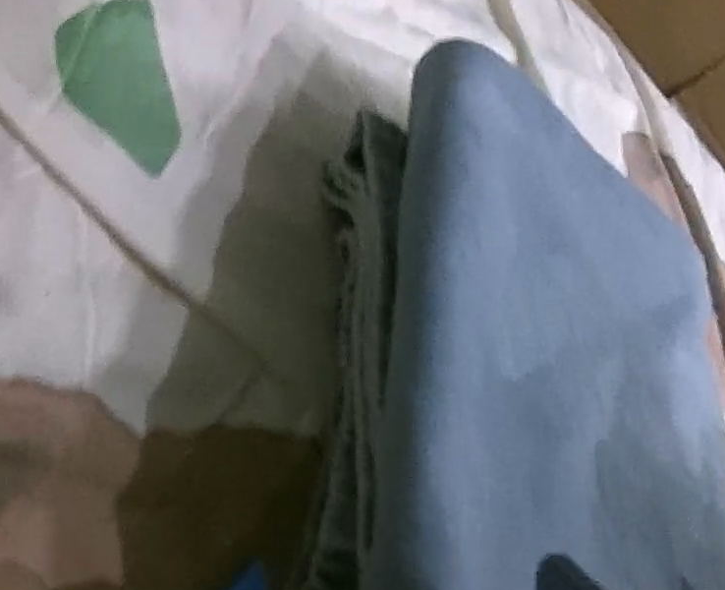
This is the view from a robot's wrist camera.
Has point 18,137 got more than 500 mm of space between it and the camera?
No.
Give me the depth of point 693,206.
Around 499 mm.
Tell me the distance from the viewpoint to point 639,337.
Around 289 mm.
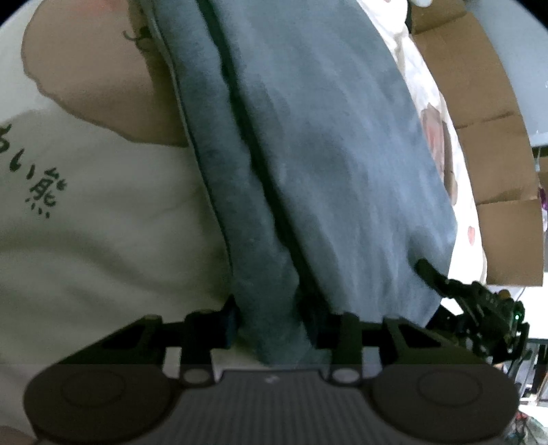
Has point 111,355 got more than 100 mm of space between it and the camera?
No.
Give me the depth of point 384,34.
Around 320 mm.
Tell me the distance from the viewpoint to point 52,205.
Around 117 mm.
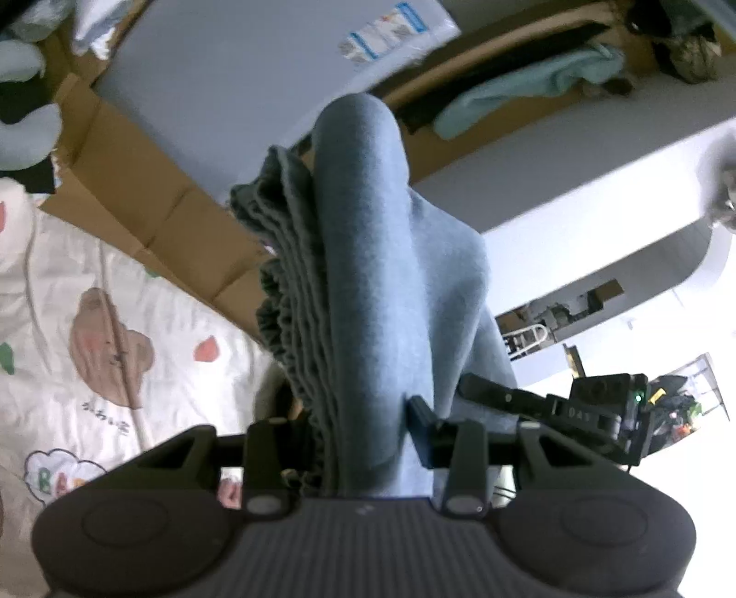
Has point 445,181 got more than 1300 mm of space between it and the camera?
No.
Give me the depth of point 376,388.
Around 109 mm.
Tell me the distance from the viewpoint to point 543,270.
Around 621 mm.
